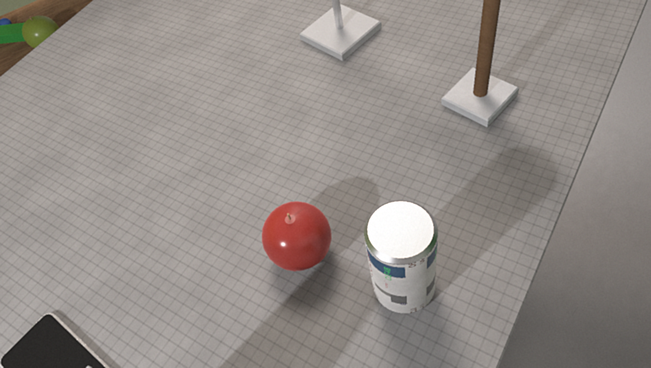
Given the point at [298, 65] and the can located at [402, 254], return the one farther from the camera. point at [298, 65]
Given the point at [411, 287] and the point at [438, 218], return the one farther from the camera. point at [438, 218]
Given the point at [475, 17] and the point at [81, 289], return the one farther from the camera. point at [475, 17]
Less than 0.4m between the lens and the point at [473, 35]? No
